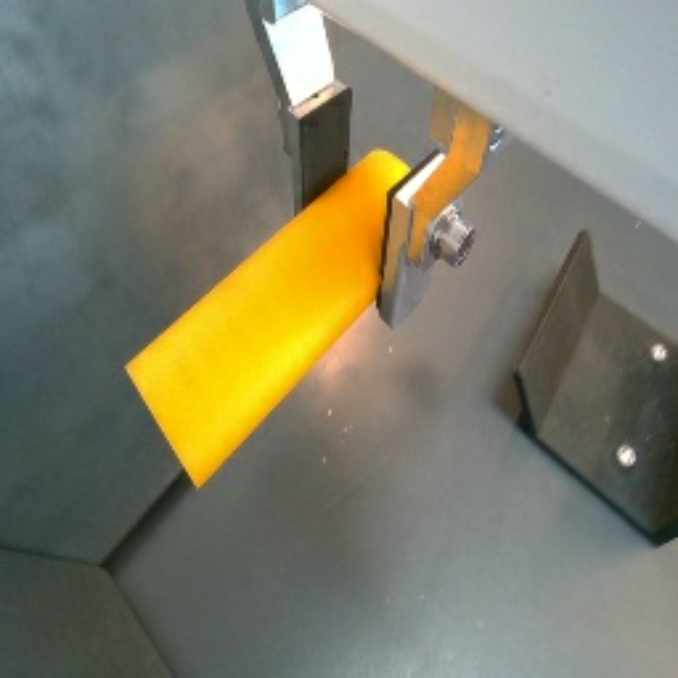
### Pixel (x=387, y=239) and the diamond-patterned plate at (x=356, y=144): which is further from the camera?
Not in frame.

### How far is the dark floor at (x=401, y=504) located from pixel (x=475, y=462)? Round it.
5 centimetres.

